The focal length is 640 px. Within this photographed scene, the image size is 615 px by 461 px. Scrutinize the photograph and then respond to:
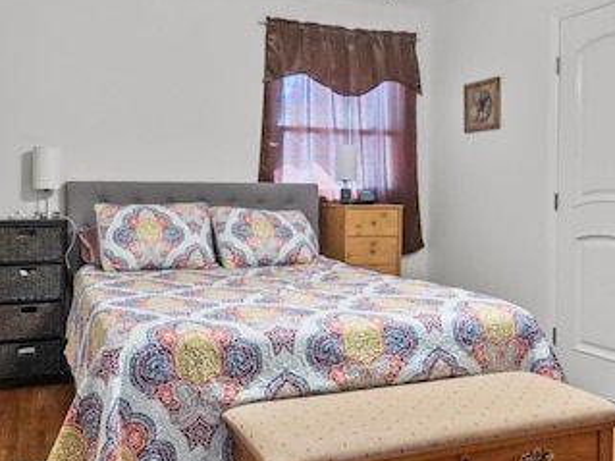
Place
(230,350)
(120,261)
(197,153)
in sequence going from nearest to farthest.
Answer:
(230,350) → (120,261) → (197,153)

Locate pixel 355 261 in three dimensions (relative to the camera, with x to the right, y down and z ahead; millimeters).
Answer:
(312, 199, 4281)

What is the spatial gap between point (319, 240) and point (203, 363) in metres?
2.62

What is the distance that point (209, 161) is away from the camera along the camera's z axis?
4259 mm

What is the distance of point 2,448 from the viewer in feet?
9.02

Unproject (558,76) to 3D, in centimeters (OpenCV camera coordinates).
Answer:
(145, -90, 377)

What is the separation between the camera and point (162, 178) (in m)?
4.14

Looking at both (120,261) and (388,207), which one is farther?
(388,207)

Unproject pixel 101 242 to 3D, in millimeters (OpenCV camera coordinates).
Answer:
(-1107, 59, 3382)

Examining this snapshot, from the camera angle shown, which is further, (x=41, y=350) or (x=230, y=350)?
(x=41, y=350)

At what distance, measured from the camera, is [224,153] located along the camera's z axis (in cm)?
429

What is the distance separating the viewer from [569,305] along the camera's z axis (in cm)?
376

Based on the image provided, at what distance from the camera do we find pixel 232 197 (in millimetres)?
4181

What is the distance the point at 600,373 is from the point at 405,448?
7.68 feet

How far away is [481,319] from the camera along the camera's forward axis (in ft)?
7.55

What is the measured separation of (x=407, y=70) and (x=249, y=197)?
1574 millimetres

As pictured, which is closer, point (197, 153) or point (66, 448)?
point (66, 448)

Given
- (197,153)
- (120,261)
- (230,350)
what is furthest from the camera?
(197,153)

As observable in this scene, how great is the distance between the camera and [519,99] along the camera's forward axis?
4.06 meters

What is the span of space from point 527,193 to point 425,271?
1.18 meters

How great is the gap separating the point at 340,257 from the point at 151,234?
4.50 ft

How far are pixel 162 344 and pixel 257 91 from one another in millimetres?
2779

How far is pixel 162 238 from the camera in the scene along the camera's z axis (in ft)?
11.3
